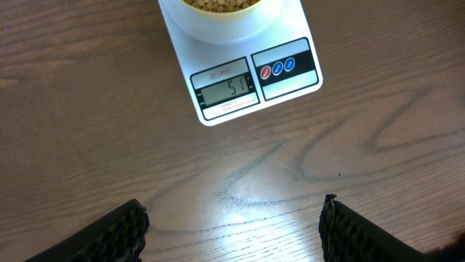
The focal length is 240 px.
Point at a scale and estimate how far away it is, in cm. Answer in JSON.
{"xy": [254, 71], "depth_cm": 26.7}
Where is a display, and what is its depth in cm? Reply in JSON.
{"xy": [228, 89], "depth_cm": 26.9}
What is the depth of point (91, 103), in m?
0.29
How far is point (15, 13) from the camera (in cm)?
28.3
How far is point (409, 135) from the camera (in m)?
0.29
